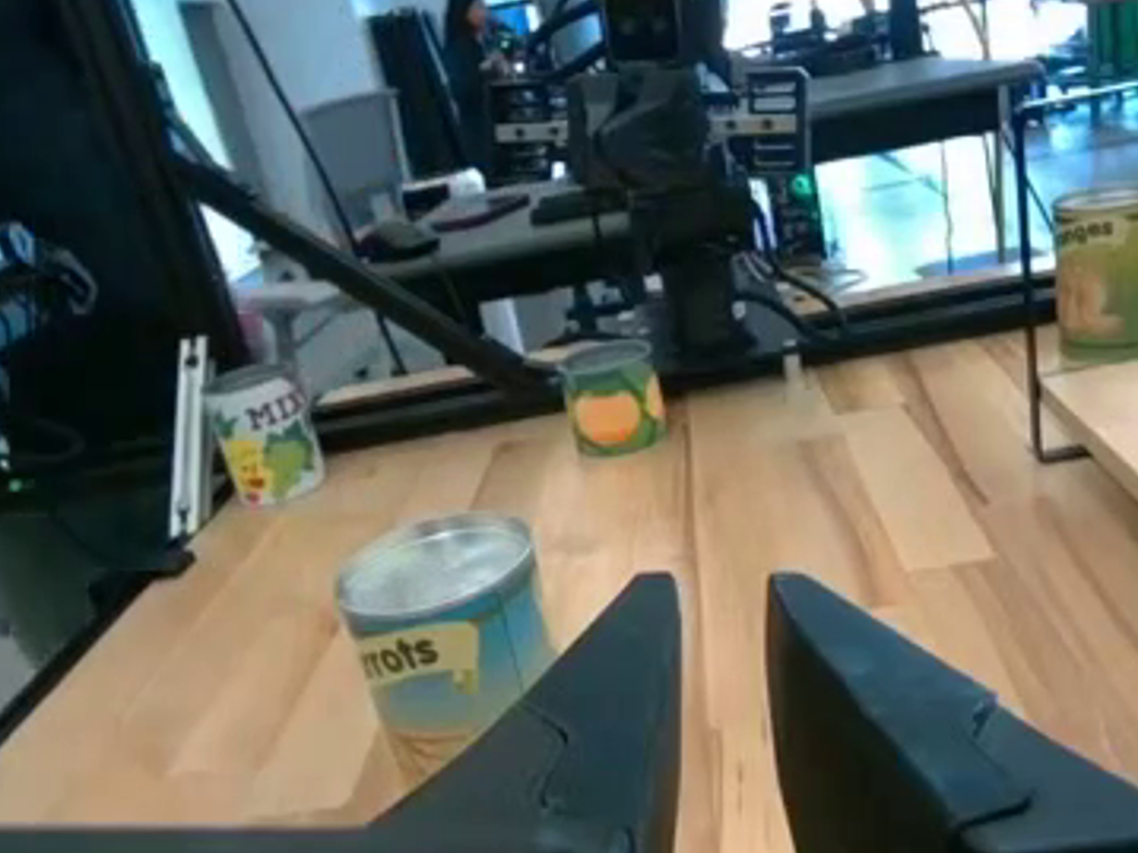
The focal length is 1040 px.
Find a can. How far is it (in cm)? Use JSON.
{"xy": [435, 588], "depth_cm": 33.8}
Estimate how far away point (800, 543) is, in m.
0.52
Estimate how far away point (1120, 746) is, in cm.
34.3
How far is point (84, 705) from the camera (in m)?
0.51
